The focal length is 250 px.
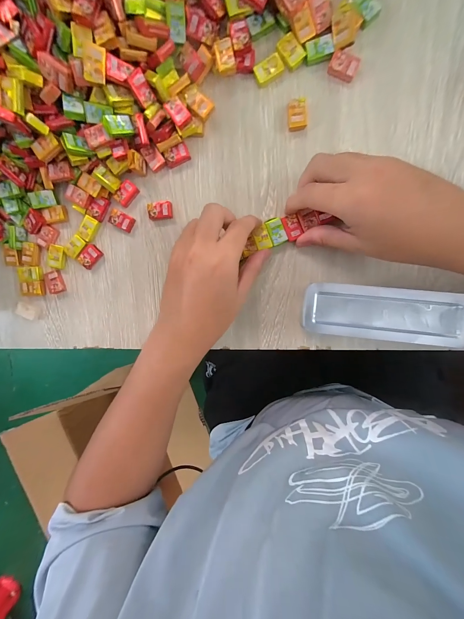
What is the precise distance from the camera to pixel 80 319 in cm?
31.5

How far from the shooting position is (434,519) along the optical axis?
0.19 m

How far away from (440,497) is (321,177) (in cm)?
27.9

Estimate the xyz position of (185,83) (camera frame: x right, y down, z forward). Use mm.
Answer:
(-47, -228, 255)

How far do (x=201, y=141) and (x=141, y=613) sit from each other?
411mm

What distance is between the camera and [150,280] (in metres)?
0.30

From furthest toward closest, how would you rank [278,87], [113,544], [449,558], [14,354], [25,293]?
[14,354]
[25,293]
[278,87]
[113,544]
[449,558]

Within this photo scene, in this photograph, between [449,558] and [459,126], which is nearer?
[449,558]

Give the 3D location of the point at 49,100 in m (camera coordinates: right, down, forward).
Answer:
(-0.171, -0.195, 0.237)

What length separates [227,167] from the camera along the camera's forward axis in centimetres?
27.1

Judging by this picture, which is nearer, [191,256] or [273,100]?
[191,256]

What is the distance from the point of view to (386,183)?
19.3 cm

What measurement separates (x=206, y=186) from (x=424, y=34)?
0.816ft

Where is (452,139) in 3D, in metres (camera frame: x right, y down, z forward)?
(0.215, -0.165, 0.246)

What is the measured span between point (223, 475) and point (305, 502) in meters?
0.10

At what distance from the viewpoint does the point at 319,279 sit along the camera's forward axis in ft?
0.89

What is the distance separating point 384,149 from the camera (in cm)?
25.1

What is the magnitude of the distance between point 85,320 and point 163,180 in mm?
192

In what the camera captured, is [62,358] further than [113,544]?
Yes

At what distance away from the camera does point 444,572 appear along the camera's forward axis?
0.16 metres

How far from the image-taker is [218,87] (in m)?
0.26

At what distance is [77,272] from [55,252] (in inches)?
1.24

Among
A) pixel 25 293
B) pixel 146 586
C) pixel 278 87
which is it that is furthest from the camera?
pixel 25 293
